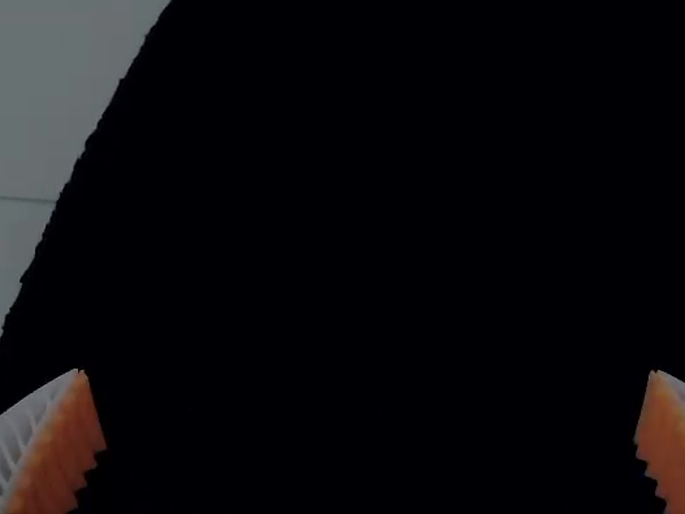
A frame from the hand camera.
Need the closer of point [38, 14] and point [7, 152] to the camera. point [7, 152]
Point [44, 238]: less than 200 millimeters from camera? nope
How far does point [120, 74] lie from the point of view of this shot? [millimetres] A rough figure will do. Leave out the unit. 334
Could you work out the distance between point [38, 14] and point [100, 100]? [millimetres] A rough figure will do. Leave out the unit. 112
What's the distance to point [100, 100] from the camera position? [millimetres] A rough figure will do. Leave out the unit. 323
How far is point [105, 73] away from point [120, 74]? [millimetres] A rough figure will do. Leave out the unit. 9
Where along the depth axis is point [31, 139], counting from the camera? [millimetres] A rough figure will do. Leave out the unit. 311
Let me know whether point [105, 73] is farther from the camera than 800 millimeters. nope
